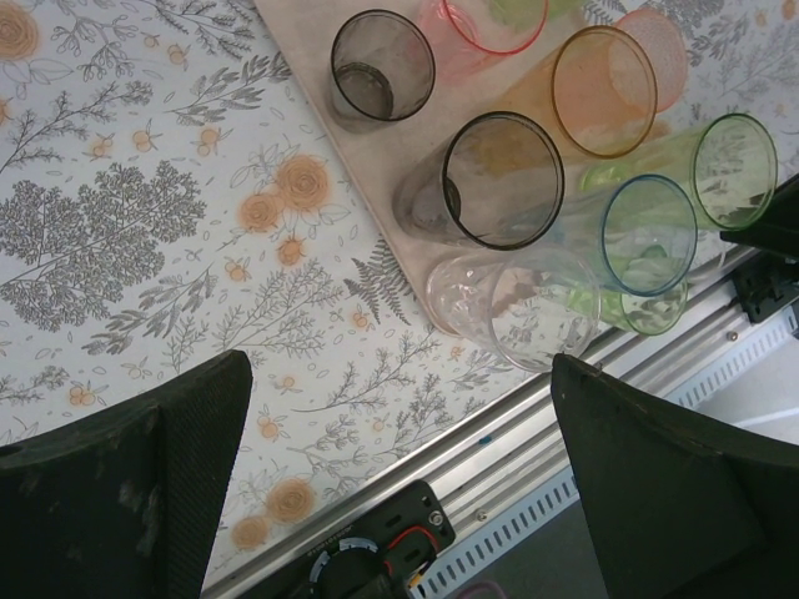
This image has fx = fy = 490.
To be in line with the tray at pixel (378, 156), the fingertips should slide 2 cm left.
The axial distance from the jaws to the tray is 28 cm.
